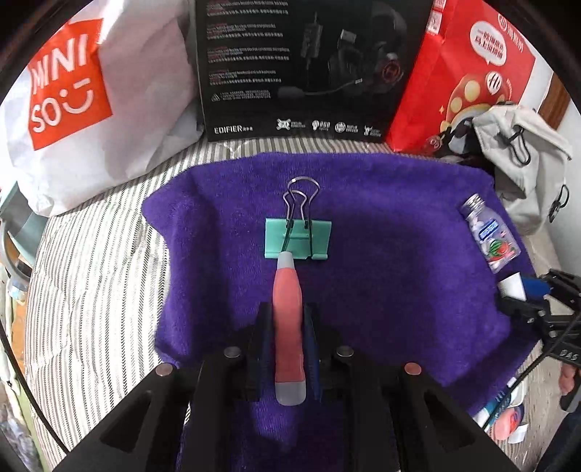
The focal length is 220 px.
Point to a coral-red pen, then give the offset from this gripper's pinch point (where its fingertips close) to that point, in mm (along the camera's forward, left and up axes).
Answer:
(289, 320), offset (-18, -1, -1)

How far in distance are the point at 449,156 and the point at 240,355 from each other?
0.337m

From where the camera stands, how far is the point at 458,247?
166 mm

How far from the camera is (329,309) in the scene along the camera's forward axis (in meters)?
0.133

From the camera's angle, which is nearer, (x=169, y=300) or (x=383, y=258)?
(x=169, y=300)

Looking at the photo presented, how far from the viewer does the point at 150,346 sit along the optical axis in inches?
4.58

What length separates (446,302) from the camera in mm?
139

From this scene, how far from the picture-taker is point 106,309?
0.399 feet

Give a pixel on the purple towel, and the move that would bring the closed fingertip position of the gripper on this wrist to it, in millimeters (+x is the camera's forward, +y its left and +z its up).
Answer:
(399,218), offset (42, -97, 64)

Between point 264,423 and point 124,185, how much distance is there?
0.239 meters

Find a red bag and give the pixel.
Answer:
(468,69)

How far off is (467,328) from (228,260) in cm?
19.4

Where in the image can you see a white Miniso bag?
(84, 109)

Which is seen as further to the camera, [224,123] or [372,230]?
[224,123]

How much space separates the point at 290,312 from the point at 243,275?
4.1cm

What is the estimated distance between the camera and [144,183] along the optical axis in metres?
0.178

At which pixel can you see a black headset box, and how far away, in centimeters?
(301, 65), 14.7 centimeters

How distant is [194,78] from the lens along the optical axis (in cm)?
14.3

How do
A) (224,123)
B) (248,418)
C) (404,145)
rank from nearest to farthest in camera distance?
1. (248,418)
2. (224,123)
3. (404,145)

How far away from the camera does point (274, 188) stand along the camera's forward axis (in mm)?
155

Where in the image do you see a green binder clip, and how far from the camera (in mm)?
(298, 238), 138 mm

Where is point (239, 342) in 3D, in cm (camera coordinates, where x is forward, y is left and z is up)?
(8.4, 2.0, -3.7)

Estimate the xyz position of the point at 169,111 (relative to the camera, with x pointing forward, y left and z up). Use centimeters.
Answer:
(14.7, 10.4, 12.3)
